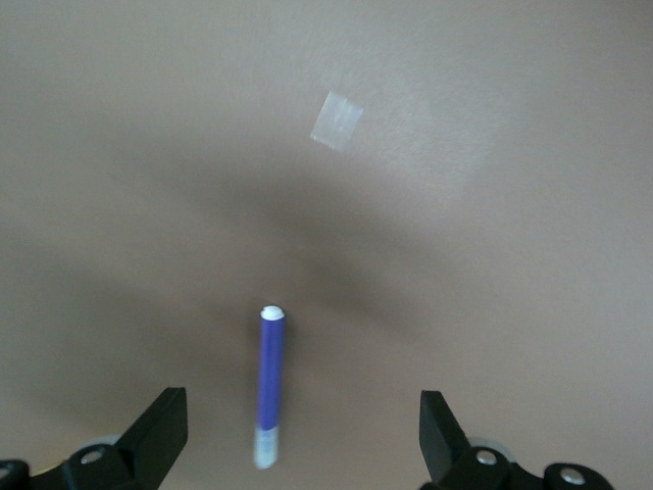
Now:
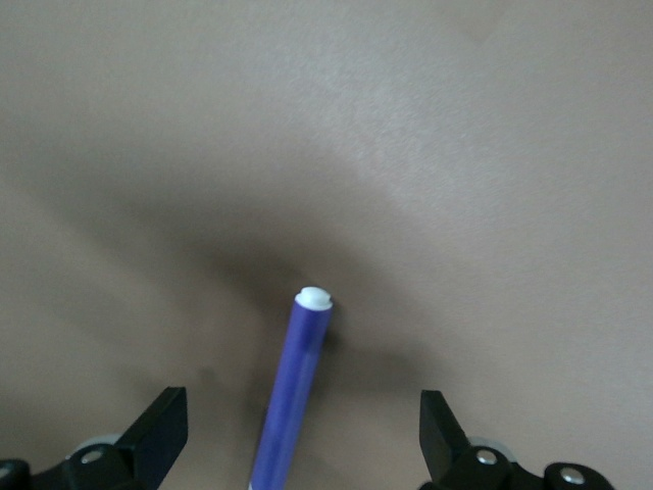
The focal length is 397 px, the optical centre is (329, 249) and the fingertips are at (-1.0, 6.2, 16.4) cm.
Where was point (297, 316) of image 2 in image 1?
[263, 326]
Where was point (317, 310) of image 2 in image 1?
[275, 320]
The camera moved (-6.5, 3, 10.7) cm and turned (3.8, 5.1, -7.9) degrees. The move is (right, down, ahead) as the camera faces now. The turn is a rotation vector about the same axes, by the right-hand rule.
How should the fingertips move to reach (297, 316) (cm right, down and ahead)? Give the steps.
In image 1: (263, 326)
Lens distortion: small
Without the rotation = (263, 326) rotated by (-3.8, -5.1, 7.9) degrees = (213, 343)
Shift in x = 213 - 297 = -84 px
Pixels from centre = 213 - 329 = -116 px
Depth = (focal length * move right - pixels from centre * move ahead) / shift = (397 * (-6.5) - (-116) * 10.7) / (-84) = (-2580.5 - (-1241.2)) / (-84) = -1339.3 / (-84) = 15.9 cm
Right of the camera = (x - centre x) * depth / focal length = (297 - 329) * 15.9 / 397 = -1.3 cm
Down from the camera = (y - centre y) * depth / focal length = (316 - 249) * 15.9 / 397 = 2.7 cm
Offset = (right, down, depth) - fingertips = (-1.3, 2.7, 15.9) - (-1.0, 6.2, 16.4) = (-0.3, -3.5, -0.5) cm
Would closing now pinch that exact spot? no
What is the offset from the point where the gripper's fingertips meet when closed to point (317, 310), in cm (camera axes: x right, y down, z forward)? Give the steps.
In image 1: (275, 320)
Lens distortion: small
Without the rotation = (275, 320) rotated by (-3.8, -5.1, 7.9) degrees = (226, 338)
Shift in x = 226 - 317 = -91 px
Pixels from centre = 226 - 329 = -103 px
Depth = (focal length * move right - pixels from centre * move ahead) / shift = (397 * (-6.5) - (-103) * 10.7) / (-91) = (-2580.5 - (-1102.1)) / (-91) = -1478.4 / (-91) = 16.2 cm
Right of the camera = (x - centre x) * depth / focal length = (317 - 329) * 16.2 / 397 = -0.5 cm
Down from the camera = (y - centre y) * depth / focal length = (310 - 249) * 16.2 / 397 = 2.5 cm
Offset = (right, down, depth) - fingertips = (-0.5, 2.5, 16.2) - (-1.0, 6.2, 16.4) = (0.5, -3.7, -0.2) cm
Would closing now pinch that exact spot? no
